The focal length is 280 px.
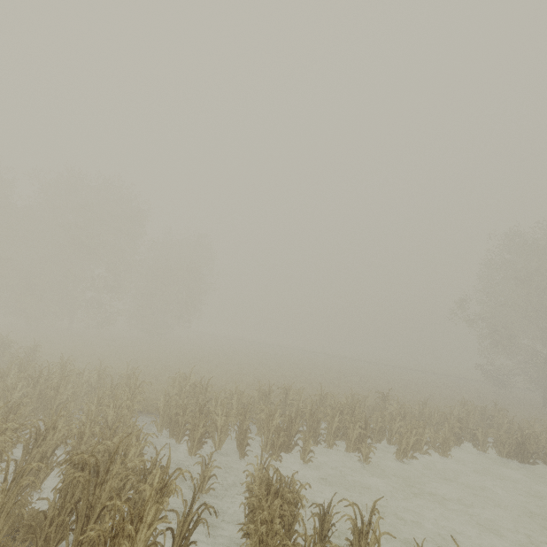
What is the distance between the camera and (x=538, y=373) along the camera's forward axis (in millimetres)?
27606

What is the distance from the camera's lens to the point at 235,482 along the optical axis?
28.4ft

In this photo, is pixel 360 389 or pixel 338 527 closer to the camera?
pixel 338 527

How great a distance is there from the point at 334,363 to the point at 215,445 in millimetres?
32570

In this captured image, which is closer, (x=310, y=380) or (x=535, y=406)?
(x=310, y=380)

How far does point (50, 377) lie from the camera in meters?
10.7

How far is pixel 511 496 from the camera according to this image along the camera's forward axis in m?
11.0

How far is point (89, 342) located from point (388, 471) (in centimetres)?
2731

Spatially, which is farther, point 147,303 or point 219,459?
point 147,303

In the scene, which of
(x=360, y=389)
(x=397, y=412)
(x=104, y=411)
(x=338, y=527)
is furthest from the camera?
(x=360, y=389)

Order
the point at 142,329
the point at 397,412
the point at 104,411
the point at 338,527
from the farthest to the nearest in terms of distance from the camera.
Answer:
the point at 142,329
the point at 397,412
the point at 104,411
the point at 338,527

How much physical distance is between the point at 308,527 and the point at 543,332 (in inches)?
1272

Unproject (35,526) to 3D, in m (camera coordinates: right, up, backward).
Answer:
(-4.13, -4.40, -4.88)

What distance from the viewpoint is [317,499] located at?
864 centimetres

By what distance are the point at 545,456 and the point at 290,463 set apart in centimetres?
1266

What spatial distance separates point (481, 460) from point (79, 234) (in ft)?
114

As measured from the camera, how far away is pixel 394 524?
27.0ft

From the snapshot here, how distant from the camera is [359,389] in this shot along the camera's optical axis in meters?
22.1

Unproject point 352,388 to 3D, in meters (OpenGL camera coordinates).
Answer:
(6.47, -9.43, -23.16)

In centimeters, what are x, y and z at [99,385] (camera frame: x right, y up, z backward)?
(-771, -498, -1248)

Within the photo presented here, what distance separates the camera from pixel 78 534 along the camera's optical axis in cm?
459

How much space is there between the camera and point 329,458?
11.4 metres

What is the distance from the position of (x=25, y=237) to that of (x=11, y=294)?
25.7 feet
